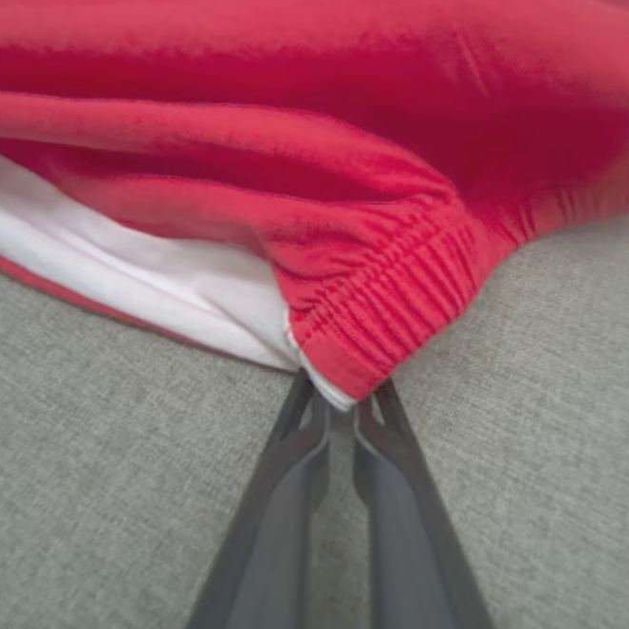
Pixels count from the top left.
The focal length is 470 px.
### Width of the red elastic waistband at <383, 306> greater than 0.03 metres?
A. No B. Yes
A

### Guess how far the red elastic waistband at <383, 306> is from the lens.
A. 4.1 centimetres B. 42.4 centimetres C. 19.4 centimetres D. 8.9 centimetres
D

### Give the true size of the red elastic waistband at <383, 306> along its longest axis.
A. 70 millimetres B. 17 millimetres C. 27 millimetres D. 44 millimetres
D

